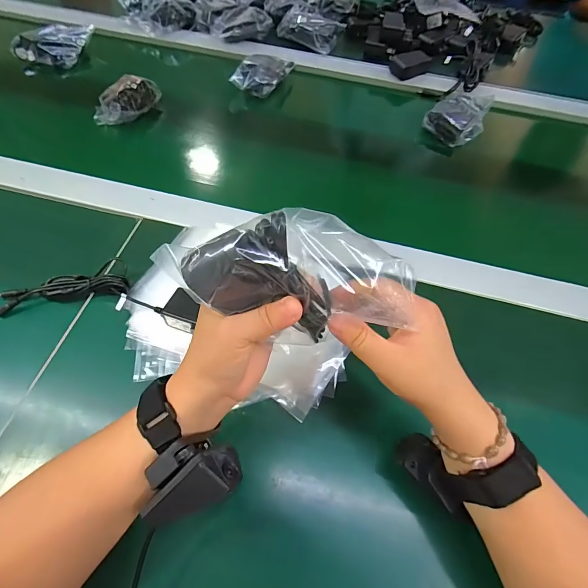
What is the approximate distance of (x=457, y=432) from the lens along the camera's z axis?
241 millimetres

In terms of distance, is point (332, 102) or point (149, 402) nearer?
point (149, 402)

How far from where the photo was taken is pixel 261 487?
31.5 centimetres

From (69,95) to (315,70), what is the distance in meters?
0.799

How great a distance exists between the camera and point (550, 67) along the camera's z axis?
1079 mm

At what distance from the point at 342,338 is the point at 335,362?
0.447 ft

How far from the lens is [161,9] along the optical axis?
0.709 metres

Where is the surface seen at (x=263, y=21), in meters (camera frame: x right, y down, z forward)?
(-0.064, -0.568, 0.737)

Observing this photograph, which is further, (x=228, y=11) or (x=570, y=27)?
(x=570, y=27)

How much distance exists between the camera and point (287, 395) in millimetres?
344

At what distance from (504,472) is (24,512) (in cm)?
31.7

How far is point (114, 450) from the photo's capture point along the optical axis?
0.855 feet

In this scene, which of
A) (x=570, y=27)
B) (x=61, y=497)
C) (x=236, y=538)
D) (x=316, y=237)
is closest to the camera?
(x=316, y=237)

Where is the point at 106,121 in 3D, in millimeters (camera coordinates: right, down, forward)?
(-306, -282, 578)

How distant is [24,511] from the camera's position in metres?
0.236

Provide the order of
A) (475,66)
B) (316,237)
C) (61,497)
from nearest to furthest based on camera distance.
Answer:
(316,237), (61,497), (475,66)

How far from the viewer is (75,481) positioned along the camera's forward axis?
0.815 feet

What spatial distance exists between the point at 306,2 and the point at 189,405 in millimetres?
910

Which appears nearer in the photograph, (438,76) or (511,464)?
(511,464)

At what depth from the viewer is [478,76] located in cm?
67.1

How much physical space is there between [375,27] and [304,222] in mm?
733

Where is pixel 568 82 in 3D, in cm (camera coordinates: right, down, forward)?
(81.9, -63.2, 105.5)
